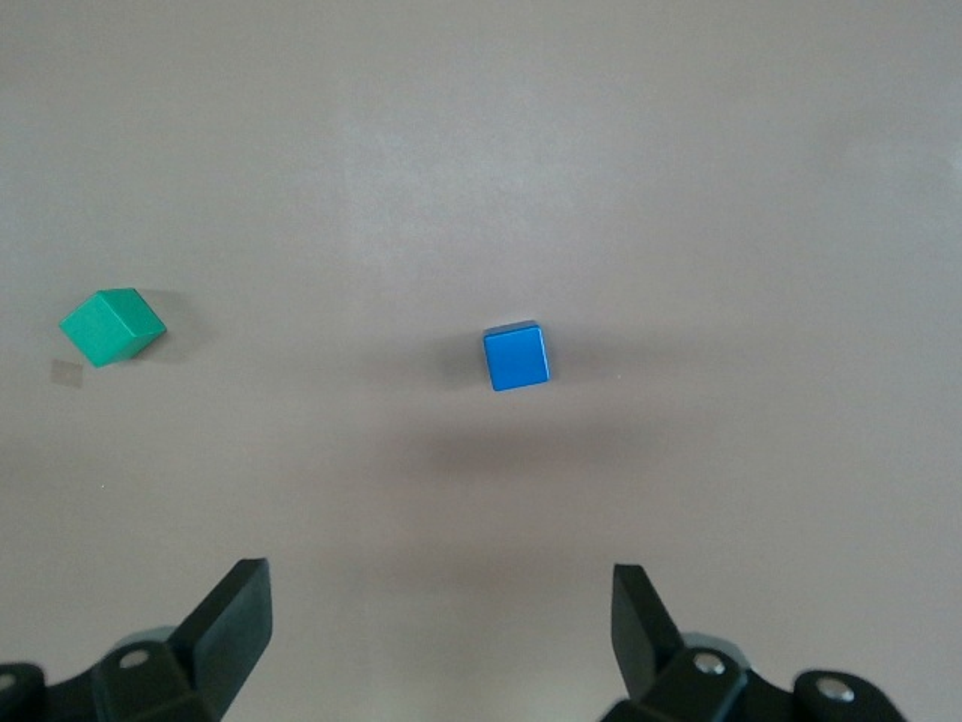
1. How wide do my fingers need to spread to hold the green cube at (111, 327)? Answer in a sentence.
To grasp the green cube at (111, 327), the gripper must open about 67 millimeters.
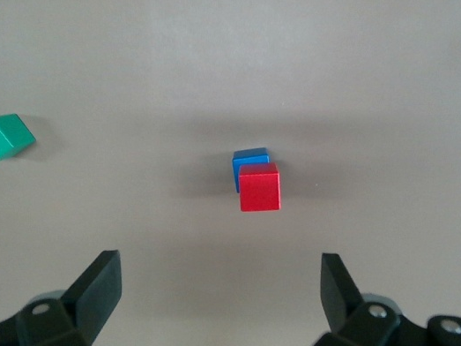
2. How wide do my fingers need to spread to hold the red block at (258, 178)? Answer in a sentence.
To grasp the red block at (258, 178), the gripper must open about 48 millimeters.
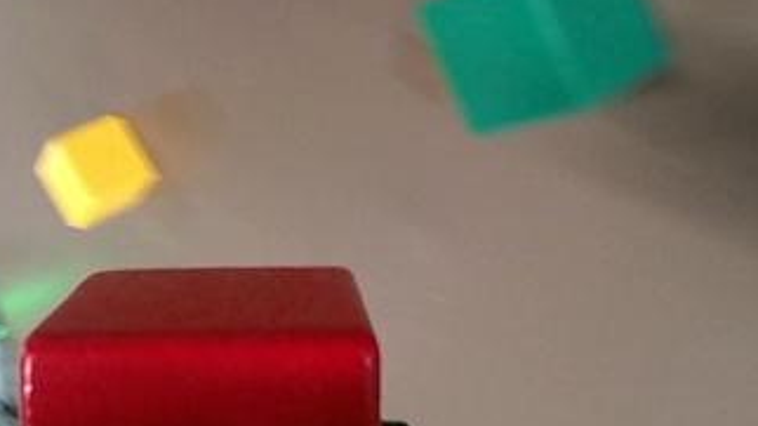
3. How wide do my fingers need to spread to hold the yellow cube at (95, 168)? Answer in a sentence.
To grasp the yellow cube at (95, 168), the gripper must open about 73 millimeters.
